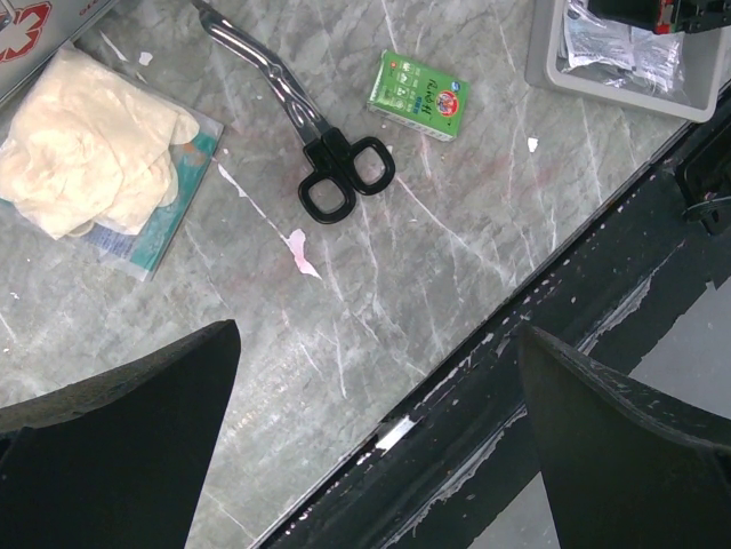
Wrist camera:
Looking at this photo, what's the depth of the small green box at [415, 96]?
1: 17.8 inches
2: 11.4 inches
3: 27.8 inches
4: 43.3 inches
2
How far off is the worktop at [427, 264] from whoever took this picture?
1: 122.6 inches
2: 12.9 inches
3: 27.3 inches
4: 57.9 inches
2
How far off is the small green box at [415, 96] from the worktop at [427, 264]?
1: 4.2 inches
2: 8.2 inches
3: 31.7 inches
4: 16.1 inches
1
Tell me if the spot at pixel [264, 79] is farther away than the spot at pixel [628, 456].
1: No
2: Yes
2
